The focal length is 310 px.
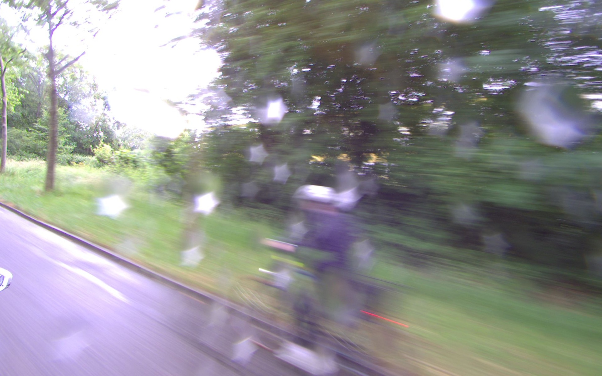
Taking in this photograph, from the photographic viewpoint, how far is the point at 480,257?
741 centimetres

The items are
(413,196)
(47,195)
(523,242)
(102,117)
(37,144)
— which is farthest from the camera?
(102,117)

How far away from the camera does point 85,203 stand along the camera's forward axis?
10.9 m

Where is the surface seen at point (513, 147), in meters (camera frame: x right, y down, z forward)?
(4.02, -0.90, 5.89)

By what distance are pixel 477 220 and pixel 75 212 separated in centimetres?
1128

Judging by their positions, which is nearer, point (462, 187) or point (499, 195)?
point (499, 195)

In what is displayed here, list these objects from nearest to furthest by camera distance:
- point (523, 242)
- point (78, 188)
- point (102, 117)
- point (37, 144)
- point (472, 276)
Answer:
1. point (472, 276)
2. point (523, 242)
3. point (78, 188)
4. point (37, 144)
5. point (102, 117)

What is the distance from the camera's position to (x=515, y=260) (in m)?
7.00

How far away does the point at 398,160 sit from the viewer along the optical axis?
8.21 meters

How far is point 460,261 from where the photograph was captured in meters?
7.42

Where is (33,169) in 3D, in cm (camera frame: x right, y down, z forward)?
(-1920, -185, 2211)

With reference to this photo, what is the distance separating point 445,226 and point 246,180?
24.2ft

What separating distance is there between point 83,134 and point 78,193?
110ft

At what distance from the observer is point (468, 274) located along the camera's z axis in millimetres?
7057

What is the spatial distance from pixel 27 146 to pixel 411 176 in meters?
38.8

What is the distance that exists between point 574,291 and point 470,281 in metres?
2.02

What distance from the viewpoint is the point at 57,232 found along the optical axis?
7.41m

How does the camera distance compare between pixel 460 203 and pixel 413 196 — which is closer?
pixel 460 203

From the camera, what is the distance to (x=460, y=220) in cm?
783

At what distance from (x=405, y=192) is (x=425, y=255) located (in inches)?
80.0

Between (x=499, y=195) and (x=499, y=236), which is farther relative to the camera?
(x=499, y=236)

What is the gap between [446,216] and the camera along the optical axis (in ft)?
24.5

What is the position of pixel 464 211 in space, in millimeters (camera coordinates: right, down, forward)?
(3594, 311, 6873)
